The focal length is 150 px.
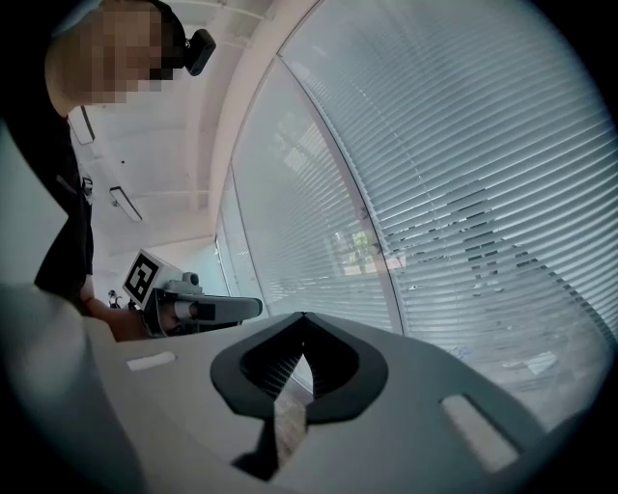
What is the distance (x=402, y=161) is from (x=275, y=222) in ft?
2.221

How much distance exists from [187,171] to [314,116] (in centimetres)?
287.3

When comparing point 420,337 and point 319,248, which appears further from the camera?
point 319,248

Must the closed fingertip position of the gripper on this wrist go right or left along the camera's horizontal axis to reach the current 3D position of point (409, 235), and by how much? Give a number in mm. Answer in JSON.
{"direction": "right", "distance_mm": 264}

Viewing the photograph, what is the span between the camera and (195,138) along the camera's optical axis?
5.216ft

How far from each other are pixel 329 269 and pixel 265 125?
92.3cm

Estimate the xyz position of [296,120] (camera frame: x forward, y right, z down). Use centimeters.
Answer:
(53.9, -5.4, -55.5)

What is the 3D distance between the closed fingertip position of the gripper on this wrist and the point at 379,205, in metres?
0.371

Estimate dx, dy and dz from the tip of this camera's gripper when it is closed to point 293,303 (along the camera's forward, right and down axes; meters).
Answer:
(0.745, -0.091, 0.309)

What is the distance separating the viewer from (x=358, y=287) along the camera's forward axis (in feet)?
1.587

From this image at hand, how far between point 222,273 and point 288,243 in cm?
332.3

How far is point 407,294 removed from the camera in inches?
13.75

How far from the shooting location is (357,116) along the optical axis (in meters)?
0.351

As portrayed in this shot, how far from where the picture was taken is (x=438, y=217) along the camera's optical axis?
0.271m

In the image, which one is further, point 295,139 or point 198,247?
point 198,247

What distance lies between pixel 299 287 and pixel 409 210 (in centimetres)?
62.2

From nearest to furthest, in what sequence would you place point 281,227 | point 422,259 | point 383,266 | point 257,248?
point 422,259 < point 383,266 < point 281,227 < point 257,248

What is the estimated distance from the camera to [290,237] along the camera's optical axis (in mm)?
743

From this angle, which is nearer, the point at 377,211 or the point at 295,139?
the point at 377,211

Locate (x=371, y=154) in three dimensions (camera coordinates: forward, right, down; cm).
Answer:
(36.0, 17.6, -25.3)

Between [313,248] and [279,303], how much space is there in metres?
0.595

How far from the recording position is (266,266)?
1.035m

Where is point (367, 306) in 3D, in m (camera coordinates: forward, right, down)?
(0.467, 0.202, 0.217)

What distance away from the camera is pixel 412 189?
0.304 meters

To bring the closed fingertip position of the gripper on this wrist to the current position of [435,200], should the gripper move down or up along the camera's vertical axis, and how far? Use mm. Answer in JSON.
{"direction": "up", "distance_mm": 154}

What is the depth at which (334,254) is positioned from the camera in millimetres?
544

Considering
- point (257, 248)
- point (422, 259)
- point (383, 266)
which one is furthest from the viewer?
point (257, 248)
